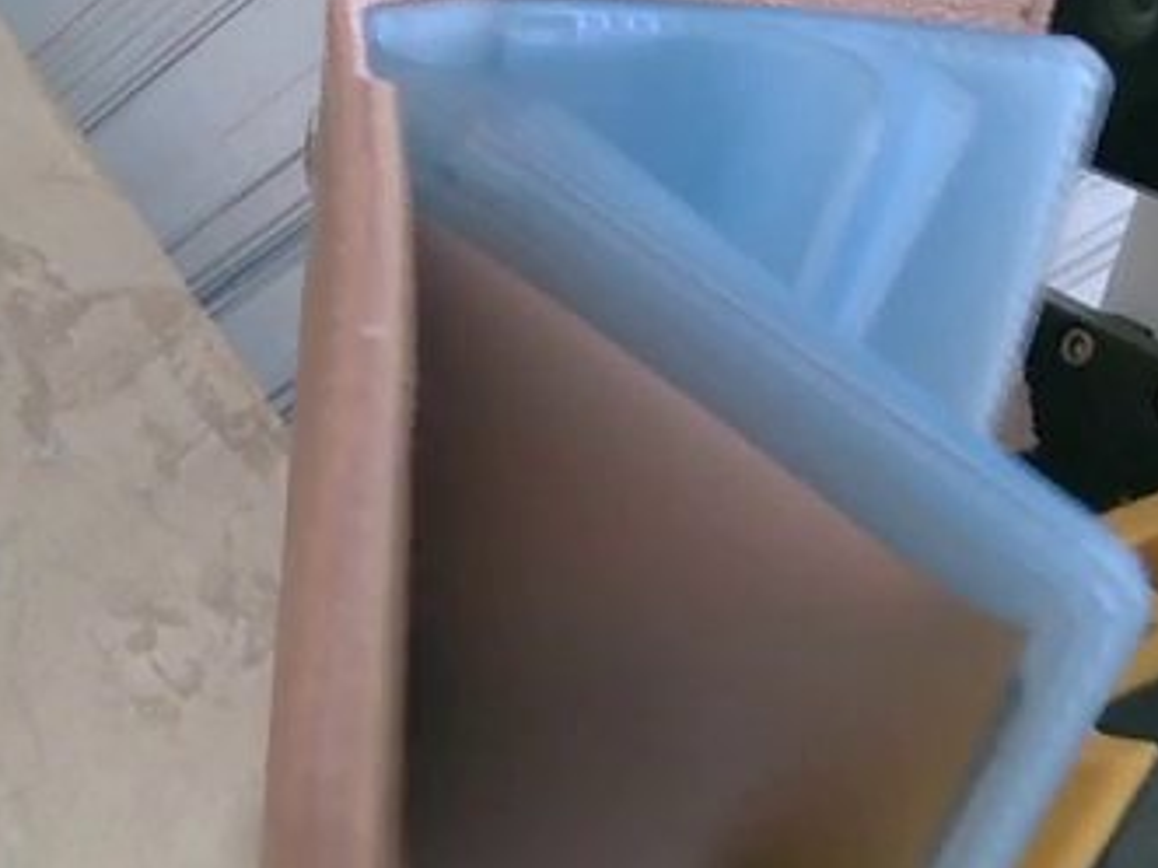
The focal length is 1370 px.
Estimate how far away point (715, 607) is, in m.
0.082
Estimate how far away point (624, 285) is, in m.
0.077
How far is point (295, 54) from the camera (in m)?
0.680
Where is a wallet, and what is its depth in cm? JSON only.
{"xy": [687, 603], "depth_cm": 8.3}
